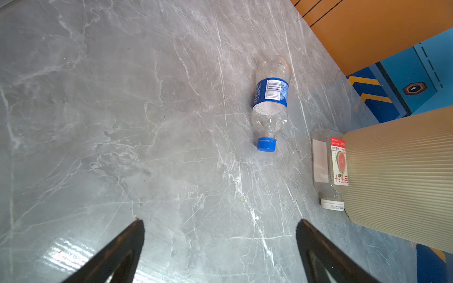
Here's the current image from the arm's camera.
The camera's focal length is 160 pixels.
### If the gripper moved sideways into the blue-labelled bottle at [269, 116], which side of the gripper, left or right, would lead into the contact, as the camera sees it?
right

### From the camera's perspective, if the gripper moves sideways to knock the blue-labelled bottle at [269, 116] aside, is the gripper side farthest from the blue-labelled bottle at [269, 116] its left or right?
left

